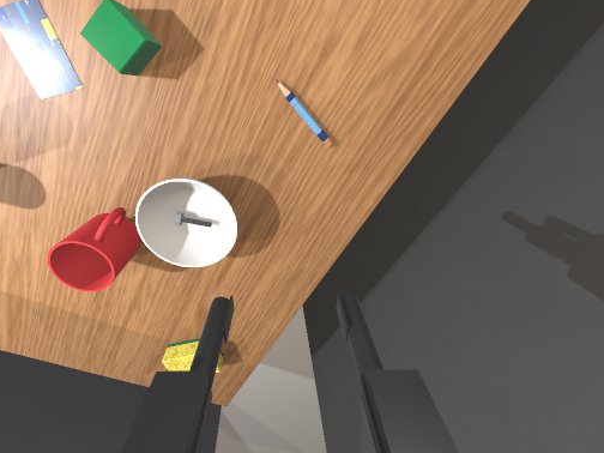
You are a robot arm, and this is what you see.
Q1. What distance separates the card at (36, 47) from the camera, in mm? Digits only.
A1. 254

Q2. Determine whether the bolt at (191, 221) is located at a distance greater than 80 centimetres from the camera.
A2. No.

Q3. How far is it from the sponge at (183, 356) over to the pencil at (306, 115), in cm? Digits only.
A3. 45.1

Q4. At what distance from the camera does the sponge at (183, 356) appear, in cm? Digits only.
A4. 45.5

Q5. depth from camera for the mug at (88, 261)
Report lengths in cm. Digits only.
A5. 34.6

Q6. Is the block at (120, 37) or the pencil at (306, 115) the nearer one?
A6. block

